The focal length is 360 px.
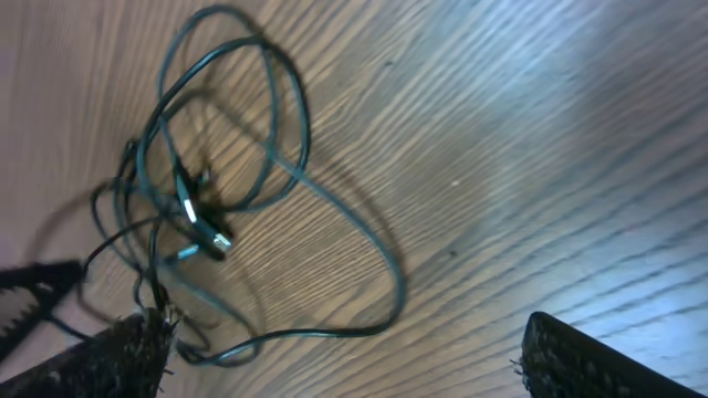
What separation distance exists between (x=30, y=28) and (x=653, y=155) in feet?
1.59

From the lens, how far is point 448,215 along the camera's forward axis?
186 millimetres

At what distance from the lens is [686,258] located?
0.14 metres

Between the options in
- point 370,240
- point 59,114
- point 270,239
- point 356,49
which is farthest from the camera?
point 59,114

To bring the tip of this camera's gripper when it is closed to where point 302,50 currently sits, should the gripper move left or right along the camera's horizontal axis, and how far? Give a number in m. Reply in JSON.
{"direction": "left", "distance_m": 0.027}

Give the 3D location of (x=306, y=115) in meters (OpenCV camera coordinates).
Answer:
(-0.026, -0.048, 0.211)

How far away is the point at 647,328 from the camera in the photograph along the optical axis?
0.512 feet

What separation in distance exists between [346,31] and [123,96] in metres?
0.22

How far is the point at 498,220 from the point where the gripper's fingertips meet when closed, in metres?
0.11

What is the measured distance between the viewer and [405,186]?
193 millimetres

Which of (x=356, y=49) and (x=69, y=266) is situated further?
(x=69, y=266)

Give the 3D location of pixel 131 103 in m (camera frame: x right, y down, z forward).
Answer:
(-0.181, -0.077, 0.293)

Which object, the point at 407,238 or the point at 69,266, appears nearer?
the point at 407,238

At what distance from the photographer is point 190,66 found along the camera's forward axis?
0.807ft

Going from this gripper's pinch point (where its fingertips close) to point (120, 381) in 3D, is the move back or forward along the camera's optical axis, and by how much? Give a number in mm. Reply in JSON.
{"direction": "back", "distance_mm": 19}

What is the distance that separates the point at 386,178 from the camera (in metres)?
0.20

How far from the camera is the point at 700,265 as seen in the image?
140 mm

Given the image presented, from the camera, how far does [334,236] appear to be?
0.23 m

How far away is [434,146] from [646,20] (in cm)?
9.1

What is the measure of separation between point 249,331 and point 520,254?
23.4 cm

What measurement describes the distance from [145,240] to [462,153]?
316 millimetres

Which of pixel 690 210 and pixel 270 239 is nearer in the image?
pixel 690 210

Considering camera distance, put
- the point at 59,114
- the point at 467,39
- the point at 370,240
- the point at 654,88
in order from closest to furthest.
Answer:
the point at 654,88
the point at 467,39
the point at 370,240
the point at 59,114

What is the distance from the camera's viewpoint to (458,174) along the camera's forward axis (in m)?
0.18

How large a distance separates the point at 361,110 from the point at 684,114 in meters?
0.13

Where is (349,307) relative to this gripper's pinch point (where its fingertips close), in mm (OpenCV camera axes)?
(-1, 40, 147)

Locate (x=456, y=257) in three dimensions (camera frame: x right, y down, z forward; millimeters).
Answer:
(56, 32, 191)
